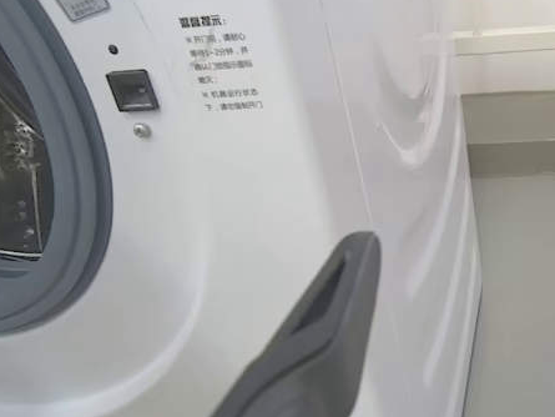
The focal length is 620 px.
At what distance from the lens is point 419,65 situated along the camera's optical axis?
1.518 feet

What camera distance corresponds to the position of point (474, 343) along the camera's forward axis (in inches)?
27.84

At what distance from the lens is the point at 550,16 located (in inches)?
36.04

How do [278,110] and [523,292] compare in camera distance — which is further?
[523,292]

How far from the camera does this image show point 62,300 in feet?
1.49

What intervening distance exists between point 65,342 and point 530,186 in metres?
0.72

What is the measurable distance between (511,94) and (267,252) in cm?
89.8

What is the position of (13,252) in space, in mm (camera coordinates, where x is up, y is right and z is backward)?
(-32, -197, -564)

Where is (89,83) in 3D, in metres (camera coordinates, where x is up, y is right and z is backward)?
(0.065, -0.092, -0.350)

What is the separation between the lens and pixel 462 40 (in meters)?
0.95

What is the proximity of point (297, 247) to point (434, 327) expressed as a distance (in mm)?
241

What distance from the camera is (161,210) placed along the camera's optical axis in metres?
0.38

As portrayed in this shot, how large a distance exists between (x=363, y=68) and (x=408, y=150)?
0.10m

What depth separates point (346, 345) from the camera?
8.3 cm

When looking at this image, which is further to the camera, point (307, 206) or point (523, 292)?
point (523, 292)

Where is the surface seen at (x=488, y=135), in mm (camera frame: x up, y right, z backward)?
(121, 347, -986)

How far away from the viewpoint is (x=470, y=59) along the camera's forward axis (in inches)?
41.76

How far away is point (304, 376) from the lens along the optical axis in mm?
76

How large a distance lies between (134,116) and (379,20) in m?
0.15

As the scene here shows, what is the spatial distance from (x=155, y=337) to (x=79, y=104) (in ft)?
0.51
